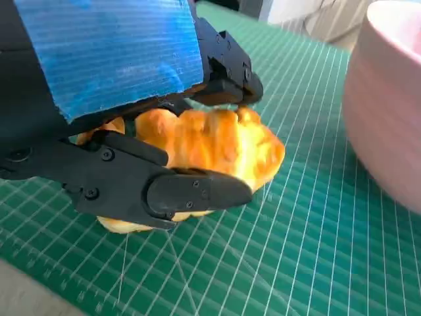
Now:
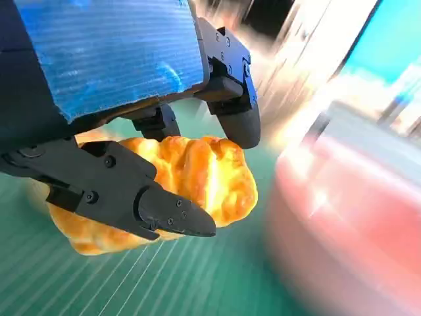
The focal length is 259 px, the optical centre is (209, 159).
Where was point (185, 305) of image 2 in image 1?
[258, 206]
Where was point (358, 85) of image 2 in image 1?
out of view
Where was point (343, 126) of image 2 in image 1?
out of view
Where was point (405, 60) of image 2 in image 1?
out of view
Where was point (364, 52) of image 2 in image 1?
out of view
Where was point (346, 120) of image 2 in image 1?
out of view
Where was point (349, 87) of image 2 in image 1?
out of view
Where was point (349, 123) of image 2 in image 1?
out of view
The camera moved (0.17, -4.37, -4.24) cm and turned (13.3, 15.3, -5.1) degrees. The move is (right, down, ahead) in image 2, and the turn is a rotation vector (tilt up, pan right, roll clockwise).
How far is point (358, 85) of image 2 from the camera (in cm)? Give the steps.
Same point in image 1: out of view, so can't triangulate
Depth ≈ 92.5 cm
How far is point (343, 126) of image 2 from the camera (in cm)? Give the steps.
Same point in image 1: out of view, so can't triangulate
Depth ≈ 82.8 cm
